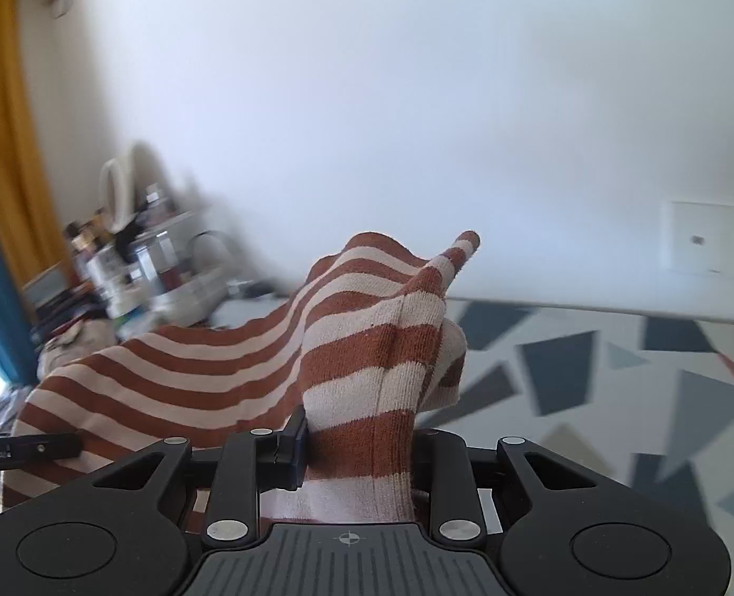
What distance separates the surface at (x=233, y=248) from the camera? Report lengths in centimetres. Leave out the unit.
89.1
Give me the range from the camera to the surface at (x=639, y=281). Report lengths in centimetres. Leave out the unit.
43.2
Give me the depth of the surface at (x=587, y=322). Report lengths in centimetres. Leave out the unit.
46.5
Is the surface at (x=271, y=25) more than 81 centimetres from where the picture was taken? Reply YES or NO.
NO
